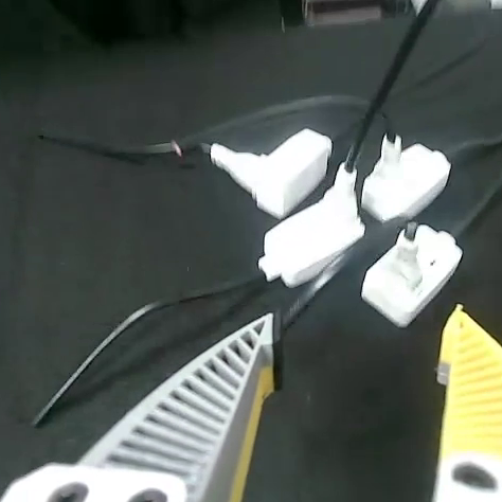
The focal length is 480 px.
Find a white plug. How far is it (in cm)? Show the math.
Pixel: (405, 280)
Opposite edges: (378, 310), (445, 232)
Apparent size = √((445 − 378)² + (310 − 232)²) = 103 px
Actual size ≈ 5.5 cm
Distance = focal length × actual size / apparent size = 480 × 5.5 / 103 = 25.6 cm
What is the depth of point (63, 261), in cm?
26.3
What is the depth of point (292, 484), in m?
0.20
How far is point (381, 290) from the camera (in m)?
0.24
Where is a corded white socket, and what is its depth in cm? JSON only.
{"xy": [407, 179], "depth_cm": 26.2}
